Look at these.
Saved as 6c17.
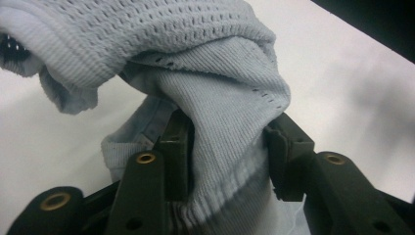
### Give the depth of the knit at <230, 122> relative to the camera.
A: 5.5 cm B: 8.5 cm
B: 8.5 cm

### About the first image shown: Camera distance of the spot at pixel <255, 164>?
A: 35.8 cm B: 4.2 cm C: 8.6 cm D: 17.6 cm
C: 8.6 cm

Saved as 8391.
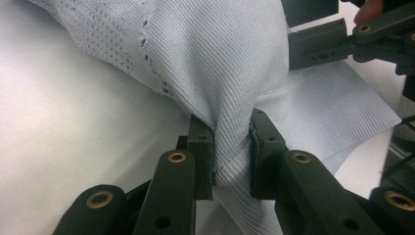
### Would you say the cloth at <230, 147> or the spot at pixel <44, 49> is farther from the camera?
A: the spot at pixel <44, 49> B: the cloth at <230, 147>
A: the spot at pixel <44, 49>

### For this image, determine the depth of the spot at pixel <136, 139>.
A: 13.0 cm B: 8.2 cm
A: 13.0 cm

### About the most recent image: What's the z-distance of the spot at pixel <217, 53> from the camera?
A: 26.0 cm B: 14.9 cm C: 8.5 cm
C: 8.5 cm

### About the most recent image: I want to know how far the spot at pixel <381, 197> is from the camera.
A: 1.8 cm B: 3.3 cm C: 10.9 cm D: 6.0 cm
D: 6.0 cm

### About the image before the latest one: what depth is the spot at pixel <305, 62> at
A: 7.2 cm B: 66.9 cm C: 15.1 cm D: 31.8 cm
D: 31.8 cm

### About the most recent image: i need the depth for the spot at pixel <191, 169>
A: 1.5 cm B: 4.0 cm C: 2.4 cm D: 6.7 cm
D: 6.7 cm

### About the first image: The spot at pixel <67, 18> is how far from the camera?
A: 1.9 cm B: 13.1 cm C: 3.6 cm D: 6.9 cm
D: 6.9 cm

